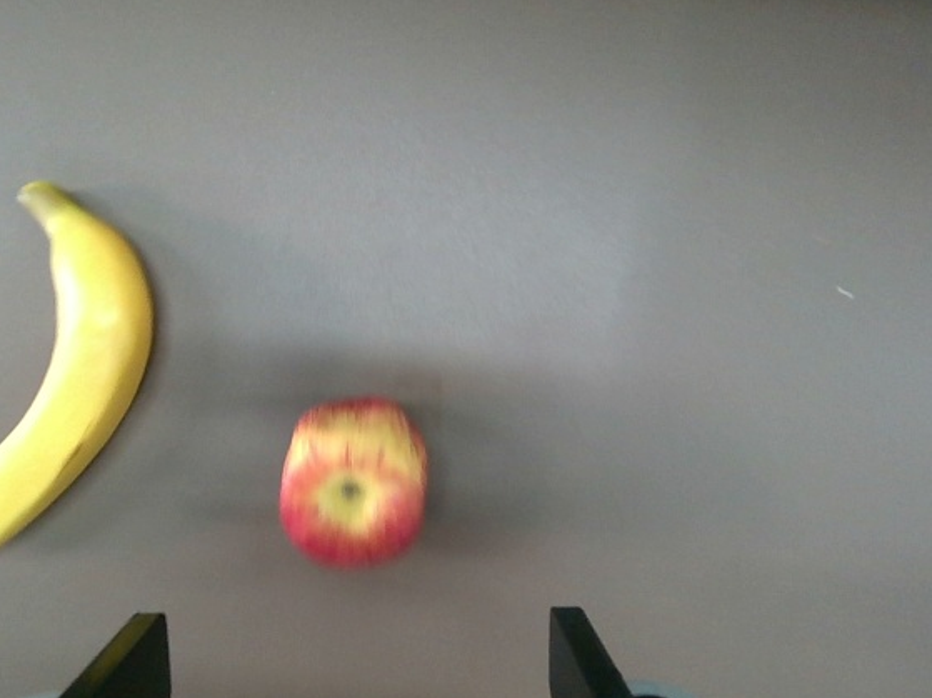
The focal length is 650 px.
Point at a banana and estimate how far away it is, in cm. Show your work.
Location: (104, 335)
Edges: (0, 545), (100, 220)
Size in the image = √((100 - 0)² + (545 - 220)²) = 340 px
Actual size ≈ 16.7 cm
Depth = focal length · actual size / size in the image = 650 · 16.7 / 340 = 31.9 cm
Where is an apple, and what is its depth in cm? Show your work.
Location: (355, 465)
Edges: (353, 398), (353, 567)
Size in the image = 567 - 398 = 169 px
Actual size ≈ 7.8 cm
Depth = focal length · actual size / size in the image = 650 · 7.8 / 169 = 30.0 cm
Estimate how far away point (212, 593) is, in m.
0.337
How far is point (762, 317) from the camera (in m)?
0.312
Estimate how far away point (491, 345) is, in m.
0.317
